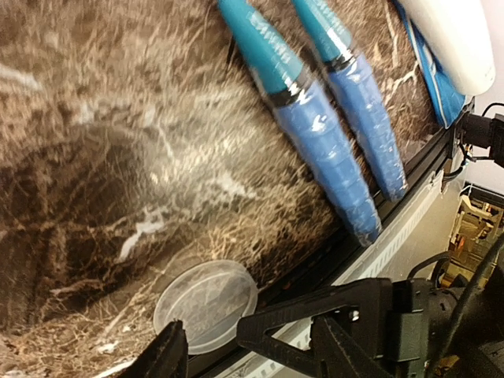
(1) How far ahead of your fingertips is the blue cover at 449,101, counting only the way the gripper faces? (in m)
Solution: 0.229 meters
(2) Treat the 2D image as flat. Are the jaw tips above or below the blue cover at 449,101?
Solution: Below
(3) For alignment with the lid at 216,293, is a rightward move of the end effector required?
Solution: No
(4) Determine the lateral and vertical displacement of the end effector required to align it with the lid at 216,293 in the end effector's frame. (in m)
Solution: 0.019 meters left, 0.027 meters down
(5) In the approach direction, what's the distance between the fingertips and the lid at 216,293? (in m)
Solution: 0.048 meters
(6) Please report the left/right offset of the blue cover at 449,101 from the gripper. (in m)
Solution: 0.259 meters right
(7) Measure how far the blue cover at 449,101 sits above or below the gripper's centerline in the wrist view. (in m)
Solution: 0.082 meters up
